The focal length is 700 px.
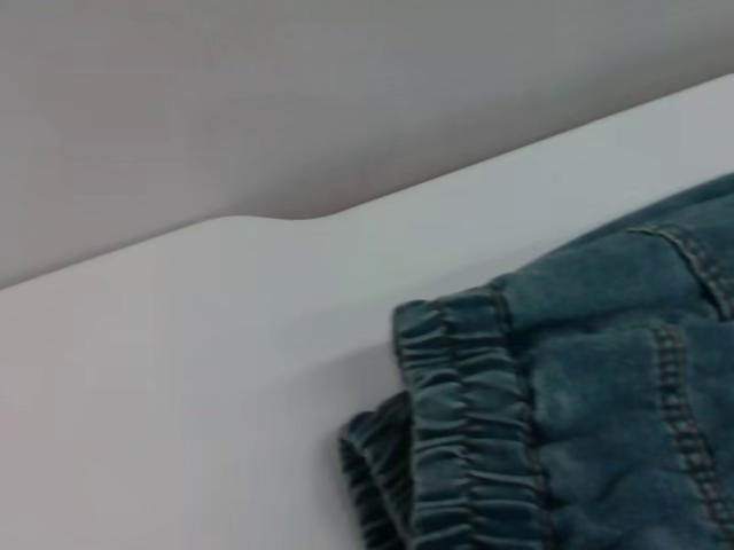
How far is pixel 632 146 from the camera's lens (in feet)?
1.16

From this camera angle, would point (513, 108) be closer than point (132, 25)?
No

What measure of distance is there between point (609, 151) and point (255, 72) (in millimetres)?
178

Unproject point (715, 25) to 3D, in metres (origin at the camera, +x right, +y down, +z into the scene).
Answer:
(0.198, -0.141, 0.392)

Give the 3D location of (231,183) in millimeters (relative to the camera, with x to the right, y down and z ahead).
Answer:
(-65, -48, 356)

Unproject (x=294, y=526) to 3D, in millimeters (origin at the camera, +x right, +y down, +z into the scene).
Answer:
(-24, 91, 258)

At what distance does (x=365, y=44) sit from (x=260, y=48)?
4.9cm

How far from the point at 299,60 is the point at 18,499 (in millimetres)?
217

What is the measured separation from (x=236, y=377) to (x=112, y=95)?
13.0 centimetres

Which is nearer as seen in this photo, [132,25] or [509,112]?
[132,25]

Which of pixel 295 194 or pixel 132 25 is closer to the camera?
pixel 132 25

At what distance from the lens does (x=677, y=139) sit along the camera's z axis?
35.2 centimetres

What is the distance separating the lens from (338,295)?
0.32 metres

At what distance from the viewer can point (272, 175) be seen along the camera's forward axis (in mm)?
362

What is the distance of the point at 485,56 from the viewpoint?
350mm

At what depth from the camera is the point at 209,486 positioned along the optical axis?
27.2cm

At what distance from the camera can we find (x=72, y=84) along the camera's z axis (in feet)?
0.94

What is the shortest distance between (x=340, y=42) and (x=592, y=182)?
0.14m

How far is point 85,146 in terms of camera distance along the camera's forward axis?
31.1 cm

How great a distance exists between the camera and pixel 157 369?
1.010 feet

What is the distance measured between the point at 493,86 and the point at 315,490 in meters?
0.23
